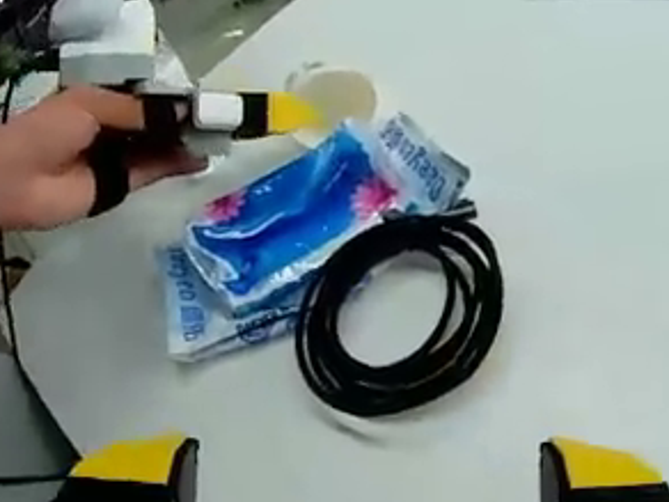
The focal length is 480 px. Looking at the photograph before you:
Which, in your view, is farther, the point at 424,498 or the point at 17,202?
the point at 17,202

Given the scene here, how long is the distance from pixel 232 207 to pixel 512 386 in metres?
0.231

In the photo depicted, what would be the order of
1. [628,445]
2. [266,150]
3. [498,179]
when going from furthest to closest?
1. [266,150]
2. [498,179]
3. [628,445]

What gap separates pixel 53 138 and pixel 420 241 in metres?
0.216

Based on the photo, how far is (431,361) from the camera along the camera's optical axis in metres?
0.220

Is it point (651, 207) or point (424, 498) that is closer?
point (424, 498)

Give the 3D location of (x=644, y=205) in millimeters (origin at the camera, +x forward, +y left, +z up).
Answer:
(226, -170, 22)

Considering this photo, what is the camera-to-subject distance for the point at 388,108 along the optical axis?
0.397 metres

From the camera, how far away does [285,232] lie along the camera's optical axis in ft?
1.008

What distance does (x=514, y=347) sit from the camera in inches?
8.42

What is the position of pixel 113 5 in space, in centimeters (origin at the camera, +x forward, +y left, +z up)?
(25.4, 14.2, 15.1)

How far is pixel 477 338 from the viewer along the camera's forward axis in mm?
209

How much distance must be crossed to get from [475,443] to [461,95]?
27.5cm

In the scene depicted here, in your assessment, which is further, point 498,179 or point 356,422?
point 498,179

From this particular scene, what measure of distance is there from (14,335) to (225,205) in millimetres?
302

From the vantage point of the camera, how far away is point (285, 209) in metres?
0.307

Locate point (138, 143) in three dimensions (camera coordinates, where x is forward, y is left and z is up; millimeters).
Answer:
(299, 132, 70)

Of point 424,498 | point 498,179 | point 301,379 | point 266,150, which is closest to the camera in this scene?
point 424,498

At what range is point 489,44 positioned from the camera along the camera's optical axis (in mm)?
401

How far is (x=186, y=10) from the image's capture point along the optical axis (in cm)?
411.9

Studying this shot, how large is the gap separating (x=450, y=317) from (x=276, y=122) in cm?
17.2

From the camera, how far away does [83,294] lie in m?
0.420

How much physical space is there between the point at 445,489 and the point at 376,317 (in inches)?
4.07
